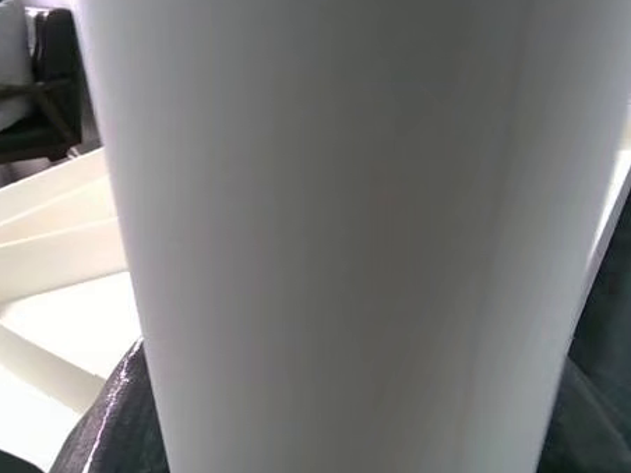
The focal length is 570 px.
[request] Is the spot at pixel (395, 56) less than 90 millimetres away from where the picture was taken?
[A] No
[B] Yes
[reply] B
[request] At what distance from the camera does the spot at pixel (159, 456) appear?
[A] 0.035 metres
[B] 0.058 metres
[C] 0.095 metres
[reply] B
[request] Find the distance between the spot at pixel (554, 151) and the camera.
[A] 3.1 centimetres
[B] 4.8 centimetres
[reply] B
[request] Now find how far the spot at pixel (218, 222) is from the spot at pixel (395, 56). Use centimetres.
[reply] 1.9 centimetres
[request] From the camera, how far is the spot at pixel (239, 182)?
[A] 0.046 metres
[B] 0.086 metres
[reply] A
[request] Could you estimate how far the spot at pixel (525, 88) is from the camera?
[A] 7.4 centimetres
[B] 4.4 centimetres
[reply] B
